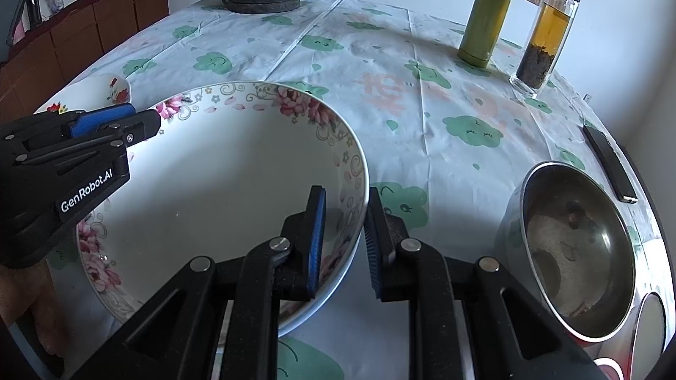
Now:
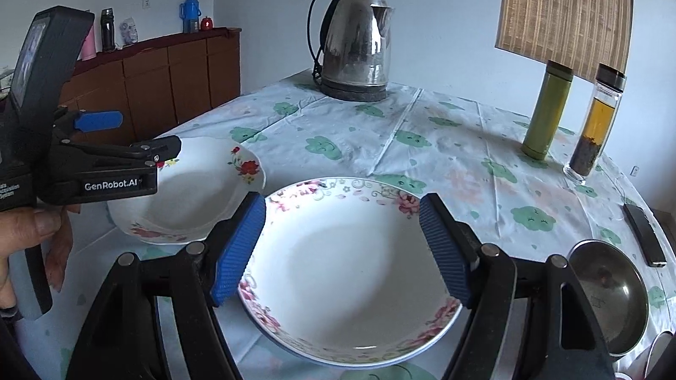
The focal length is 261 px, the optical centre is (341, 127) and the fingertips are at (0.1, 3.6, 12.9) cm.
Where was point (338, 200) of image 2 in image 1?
[207, 114]
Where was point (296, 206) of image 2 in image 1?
[160, 132]
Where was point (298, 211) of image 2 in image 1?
[161, 137]
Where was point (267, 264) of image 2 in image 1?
[123, 207]
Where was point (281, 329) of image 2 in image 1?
[118, 288]
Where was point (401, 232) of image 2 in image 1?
[281, 141]
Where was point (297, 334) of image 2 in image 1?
[139, 294]
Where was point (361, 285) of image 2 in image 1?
[225, 221]
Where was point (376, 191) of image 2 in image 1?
[251, 94]
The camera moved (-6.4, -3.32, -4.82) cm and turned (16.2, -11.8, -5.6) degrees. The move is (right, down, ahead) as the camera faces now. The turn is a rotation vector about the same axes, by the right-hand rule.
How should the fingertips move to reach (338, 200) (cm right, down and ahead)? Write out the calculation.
Match in image 1: (207, 114)
Lens distortion: too large to triangulate
Estimated depth ≈ 24.1 cm
Right of the camera ≈ -0.3 cm
Down from the camera ≈ 6.9 cm
From the fingertips = (right, down, depth) - fingertips = (-0.3, 6.9, 24.1) - (0.1, 3.6, 12.9) = (-0.4, 3.3, 11.2) cm
If I closed now, would that point be between the fingertips? no
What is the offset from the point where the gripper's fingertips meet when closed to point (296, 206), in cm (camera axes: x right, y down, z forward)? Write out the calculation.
Match in image 1: (160, 132)
Lens distortion: too large to triangulate
Estimated depth ≈ 22.4 cm
Right of the camera ≈ -4.0 cm
Down from the camera ≈ 7.1 cm
From the fingertips = (right, down, depth) - fingertips = (-4.0, 7.1, 22.4) - (0.1, 3.6, 12.9) = (-4.1, 3.5, 9.5) cm
If I closed now, would that point be between the fingertips? no
